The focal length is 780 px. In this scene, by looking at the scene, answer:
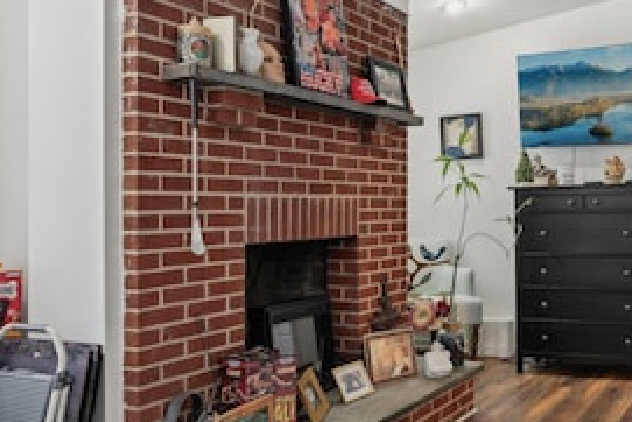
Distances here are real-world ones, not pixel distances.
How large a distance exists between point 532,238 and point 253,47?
110 inches

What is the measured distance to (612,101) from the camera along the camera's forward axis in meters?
5.09

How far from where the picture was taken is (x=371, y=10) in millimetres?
3916

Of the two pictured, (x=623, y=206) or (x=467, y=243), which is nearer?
(x=623, y=206)

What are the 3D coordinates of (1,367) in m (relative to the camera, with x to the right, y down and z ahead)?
(-1.00, 0.50, 2.83)

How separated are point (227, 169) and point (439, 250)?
3310 millimetres

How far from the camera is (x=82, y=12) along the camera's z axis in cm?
271

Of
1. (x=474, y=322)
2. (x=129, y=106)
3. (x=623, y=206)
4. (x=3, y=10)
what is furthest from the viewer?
(x=474, y=322)

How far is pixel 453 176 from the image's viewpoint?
593 cm

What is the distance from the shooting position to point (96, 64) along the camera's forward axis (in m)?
2.68

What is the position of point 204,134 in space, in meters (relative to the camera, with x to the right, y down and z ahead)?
(-0.38, -0.28, 2.87)

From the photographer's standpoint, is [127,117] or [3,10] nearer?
[127,117]

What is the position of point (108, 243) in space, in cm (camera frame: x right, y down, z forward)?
(-64, 10, 268)

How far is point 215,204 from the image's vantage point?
2.93m

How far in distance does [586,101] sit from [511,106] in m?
0.62

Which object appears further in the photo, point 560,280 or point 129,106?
point 560,280

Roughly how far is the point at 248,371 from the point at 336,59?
1.43 metres

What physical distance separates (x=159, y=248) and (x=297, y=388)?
81 centimetres

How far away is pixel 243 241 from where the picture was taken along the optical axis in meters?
3.04

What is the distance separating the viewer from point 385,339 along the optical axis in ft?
12.3

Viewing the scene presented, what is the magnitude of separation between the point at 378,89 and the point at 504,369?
7.75 feet

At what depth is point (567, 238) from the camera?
4.87 m

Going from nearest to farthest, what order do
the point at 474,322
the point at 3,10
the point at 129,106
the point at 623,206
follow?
the point at 129,106, the point at 3,10, the point at 623,206, the point at 474,322
